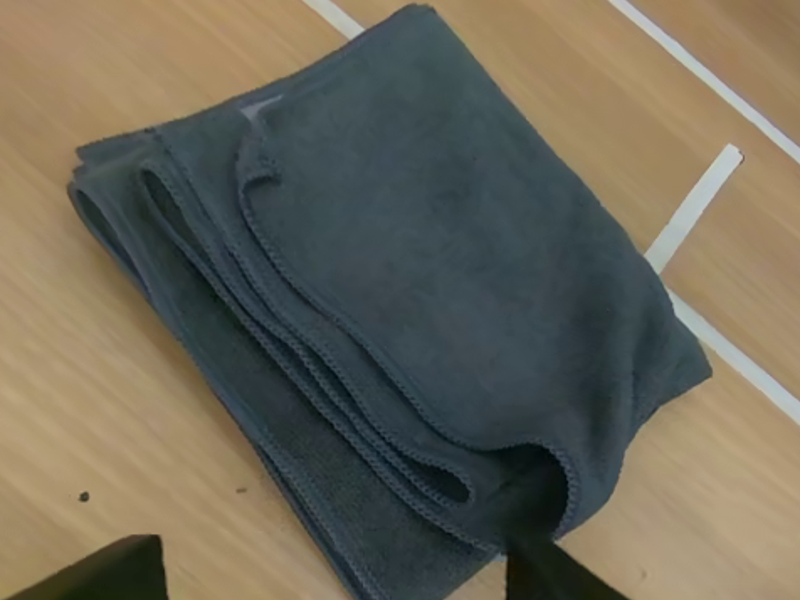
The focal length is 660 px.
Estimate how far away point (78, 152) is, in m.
0.230
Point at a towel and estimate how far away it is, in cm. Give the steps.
Location: (410, 318)
Opposite edges: (256, 90), (570, 528)
Span in pixels = √((570 - 256)² + (528 - 90)²) = 539 px
Physical span ≈ 20.4 cm
Distance from the camera = focal length · physical span / span in pixels = 660 · 20.4 / 539 = 25.0 cm
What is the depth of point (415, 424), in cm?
23.1
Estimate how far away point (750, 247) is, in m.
0.343
